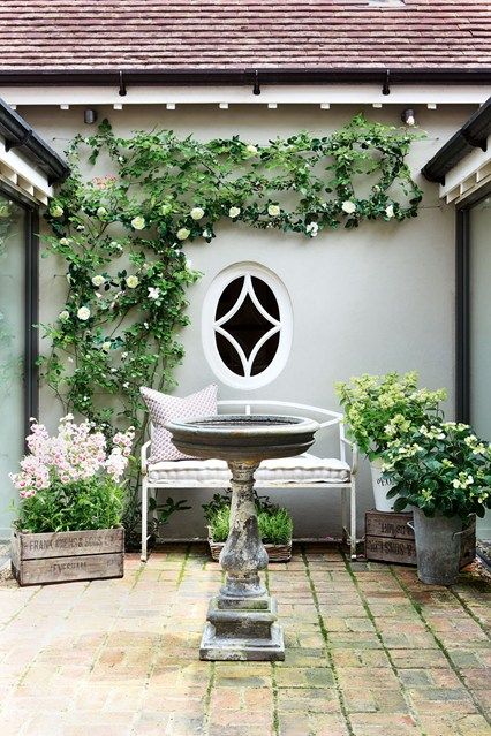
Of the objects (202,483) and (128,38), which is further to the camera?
(128,38)

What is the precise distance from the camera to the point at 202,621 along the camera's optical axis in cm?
497

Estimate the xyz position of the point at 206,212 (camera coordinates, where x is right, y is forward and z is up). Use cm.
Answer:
(-32, 716, 128)

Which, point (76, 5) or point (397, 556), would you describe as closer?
point (397, 556)

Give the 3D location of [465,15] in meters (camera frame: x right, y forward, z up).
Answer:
(2.02, 8.05, 3.25)

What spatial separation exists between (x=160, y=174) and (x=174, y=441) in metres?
3.50

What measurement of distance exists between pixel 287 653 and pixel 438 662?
2.45 ft

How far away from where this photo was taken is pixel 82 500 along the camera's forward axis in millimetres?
5891

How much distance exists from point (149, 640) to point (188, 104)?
4.44 metres

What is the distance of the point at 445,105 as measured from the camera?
23.6ft

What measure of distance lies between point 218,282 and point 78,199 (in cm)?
133

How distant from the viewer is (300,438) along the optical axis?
4.28m

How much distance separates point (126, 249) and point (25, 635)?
3526 millimetres

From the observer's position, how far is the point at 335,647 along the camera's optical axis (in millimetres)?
4527

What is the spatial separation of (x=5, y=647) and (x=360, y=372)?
382 centimetres

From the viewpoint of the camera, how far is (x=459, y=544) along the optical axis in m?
5.78

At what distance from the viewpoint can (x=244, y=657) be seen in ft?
14.1

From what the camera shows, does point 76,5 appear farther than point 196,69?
Yes

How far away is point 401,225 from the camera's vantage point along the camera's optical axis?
23.8ft

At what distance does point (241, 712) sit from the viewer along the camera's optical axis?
12.0 ft

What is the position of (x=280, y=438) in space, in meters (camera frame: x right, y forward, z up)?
(0.17, 4.18, -0.34)
